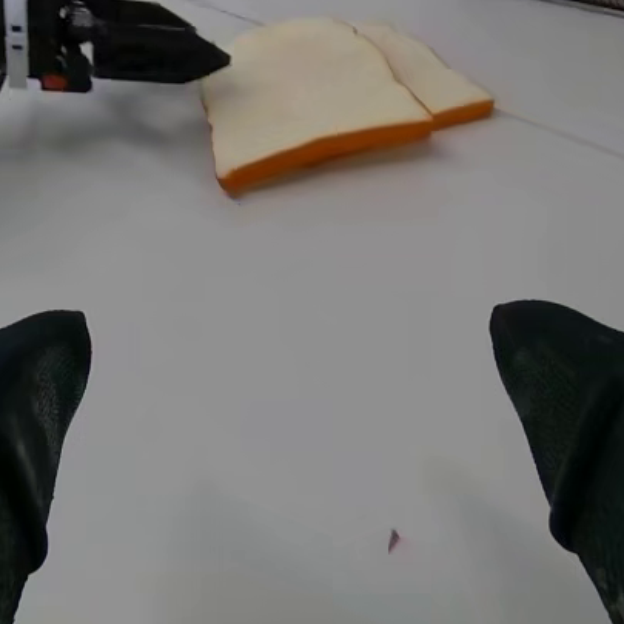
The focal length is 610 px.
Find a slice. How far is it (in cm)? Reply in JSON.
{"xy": [307, 94], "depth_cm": 34.3}
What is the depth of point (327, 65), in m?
0.362
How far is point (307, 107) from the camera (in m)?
0.334
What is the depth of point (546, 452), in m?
0.083
